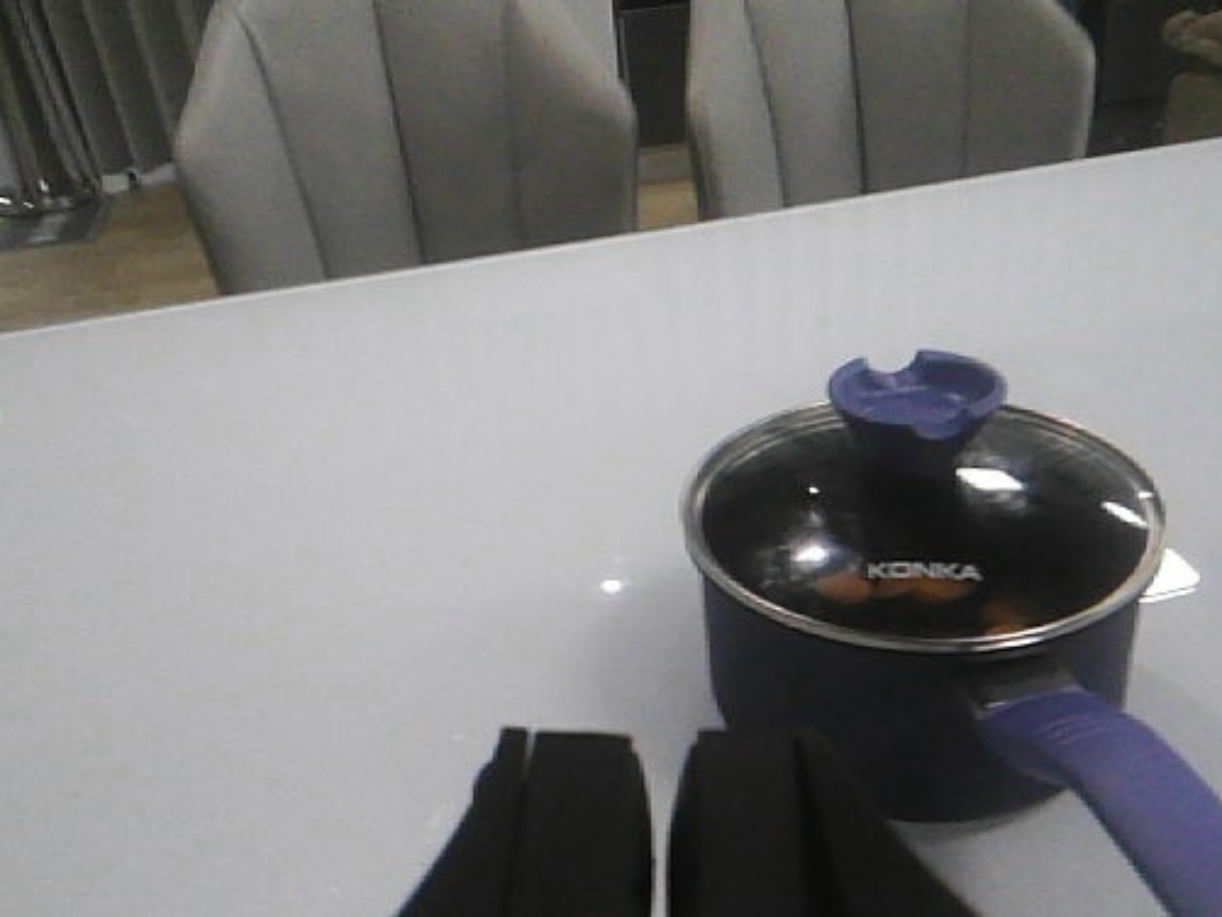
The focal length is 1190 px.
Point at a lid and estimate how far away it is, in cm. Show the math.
Location: (867, 523)
Endpoints: (686, 501), (1159, 501)
Span in pixels = 1159 - 686 = 473 px
Real span ~ 16.7 cm
Distance = focal length * real span / span in pixels = 1190 * 16.7 / 473 = 42.0 cm
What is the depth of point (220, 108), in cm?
118.7
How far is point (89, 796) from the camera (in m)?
0.470
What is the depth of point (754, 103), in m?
1.310
